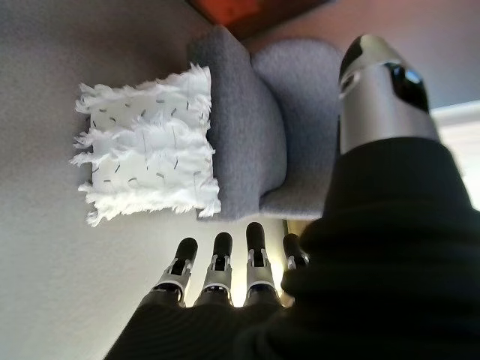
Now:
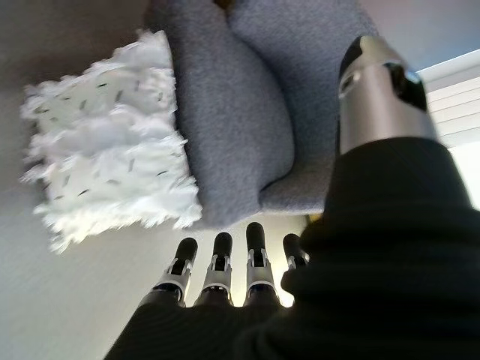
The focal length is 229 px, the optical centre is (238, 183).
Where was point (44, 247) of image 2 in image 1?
[82, 220]
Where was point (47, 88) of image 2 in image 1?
[104, 92]
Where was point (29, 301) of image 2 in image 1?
[65, 264]
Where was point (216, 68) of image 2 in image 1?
[241, 98]
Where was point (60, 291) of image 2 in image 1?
[88, 260]
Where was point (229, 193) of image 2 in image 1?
[239, 195]
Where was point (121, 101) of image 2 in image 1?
[174, 116]
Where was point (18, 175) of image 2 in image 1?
[68, 158]
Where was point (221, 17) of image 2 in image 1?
[247, 58]
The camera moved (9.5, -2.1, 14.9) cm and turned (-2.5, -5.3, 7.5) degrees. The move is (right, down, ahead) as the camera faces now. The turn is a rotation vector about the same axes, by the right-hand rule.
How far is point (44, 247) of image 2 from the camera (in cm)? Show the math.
In image 1: (82, 220)
Lens distortion: small
Corrected for the turn = (82, 220) rotated by (2.5, 5.3, -7.5) degrees = (117, 226)
Disparity in x = 117 - 44 = 73 px
Pixels from centre = 117 - 238 = -121 px
Depth = (focal length * move right - pixels from centre * move ahead) / disparity = (229 * 9.5 - (-121) * 14.9) / 73 = (2175.5 - (-1802.9)) / 73 = 3978.4 / 73 = 54.5 cm
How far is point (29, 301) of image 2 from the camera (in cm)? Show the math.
In image 1: (65, 264)
Lens distortion: small
Corrected for the turn = (65, 264) rotated by (2.5, 5.3, -7.5) degrees = (109, 267)
Disparity in x = 109 - 29 = 80 px
Pixels from centre = 109 - 238 = -129 px
Depth = (focal length * move right - pixels from centre * move ahead) / disparity = (229 * 9.5 - (-129) * 14.9) / 80 = (2175.5 - (-1922.1)) / 80 = 4097.6 / 80 = 51.2 cm
